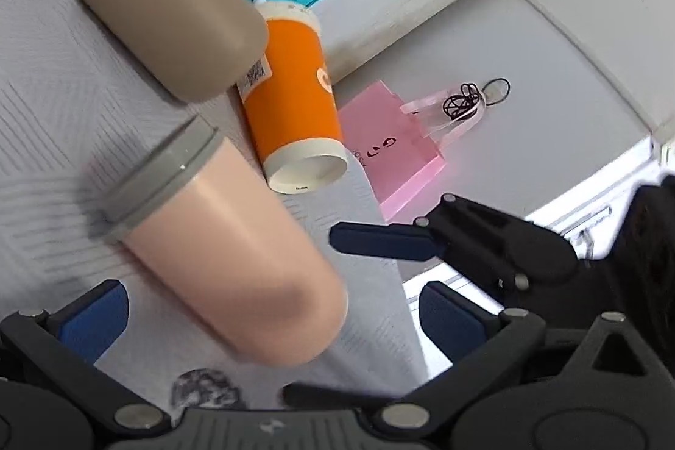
1. whats closer to the camera the grey lid or the pink bag
The grey lid.
2. The orange paper cup width? A rough figure will do.
65 millimetres.
3. Before I go further, how long is the orange paper cup? A rough figure will do.
150 millimetres.
